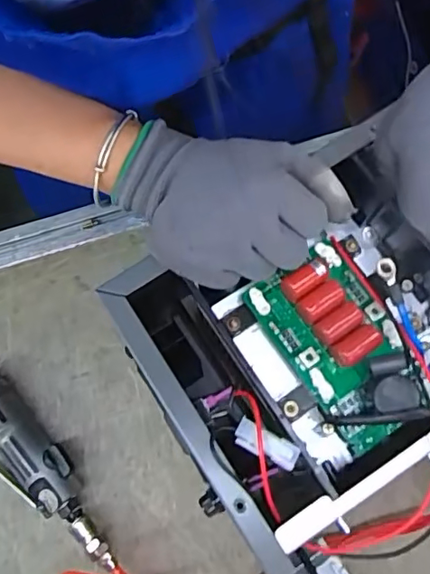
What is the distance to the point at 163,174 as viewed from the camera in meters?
0.333

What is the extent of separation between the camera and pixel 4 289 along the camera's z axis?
1.758ft

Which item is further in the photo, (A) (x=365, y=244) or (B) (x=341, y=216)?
(A) (x=365, y=244)

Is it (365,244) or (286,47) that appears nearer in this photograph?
(365,244)

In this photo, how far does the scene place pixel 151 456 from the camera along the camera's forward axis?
0.504m

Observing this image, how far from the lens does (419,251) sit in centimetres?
38.1

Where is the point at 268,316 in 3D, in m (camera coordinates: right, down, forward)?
(0.035, 0.019, 0.362)

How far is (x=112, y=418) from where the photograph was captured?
0.509m

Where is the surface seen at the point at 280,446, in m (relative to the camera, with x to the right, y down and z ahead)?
(0.035, 0.087, 0.306)

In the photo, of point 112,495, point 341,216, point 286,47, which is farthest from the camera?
point 112,495

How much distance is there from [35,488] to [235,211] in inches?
12.10

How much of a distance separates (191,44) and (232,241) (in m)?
0.109

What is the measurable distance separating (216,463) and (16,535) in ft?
0.916

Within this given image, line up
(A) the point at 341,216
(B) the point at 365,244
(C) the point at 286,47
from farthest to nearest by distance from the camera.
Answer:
(C) the point at 286,47, (B) the point at 365,244, (A) the point at 341,216

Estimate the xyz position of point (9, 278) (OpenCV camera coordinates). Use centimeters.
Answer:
(-20.8, -0.8, 53.7)

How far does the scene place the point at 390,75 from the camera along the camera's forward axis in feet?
2.799

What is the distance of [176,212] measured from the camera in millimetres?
323

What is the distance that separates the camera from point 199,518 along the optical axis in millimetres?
494

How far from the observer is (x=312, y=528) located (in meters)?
0.301

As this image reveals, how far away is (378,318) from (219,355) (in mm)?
104

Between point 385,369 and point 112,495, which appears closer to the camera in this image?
point 385,369

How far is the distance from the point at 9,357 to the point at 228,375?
0.264 meters

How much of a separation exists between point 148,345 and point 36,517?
27.0 centimetres
